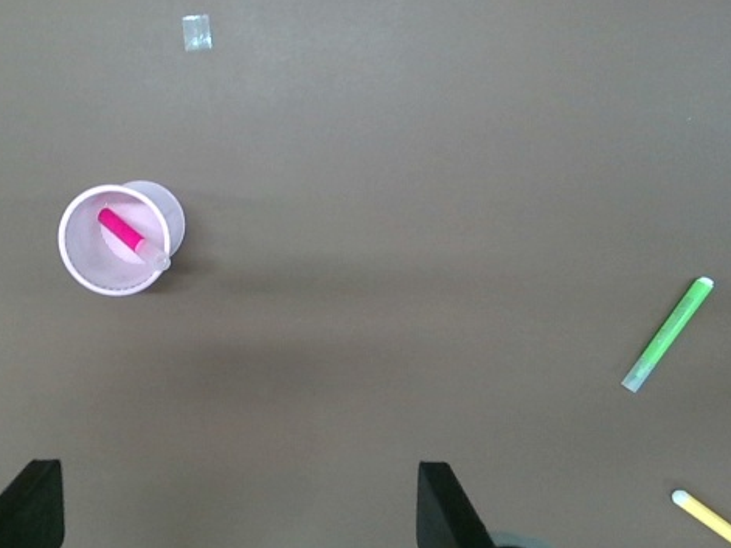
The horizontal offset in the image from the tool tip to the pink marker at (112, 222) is six inches to the left.
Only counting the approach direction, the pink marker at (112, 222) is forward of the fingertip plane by fifteen inches.
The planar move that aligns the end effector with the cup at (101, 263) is six inches to the left and one inch up.
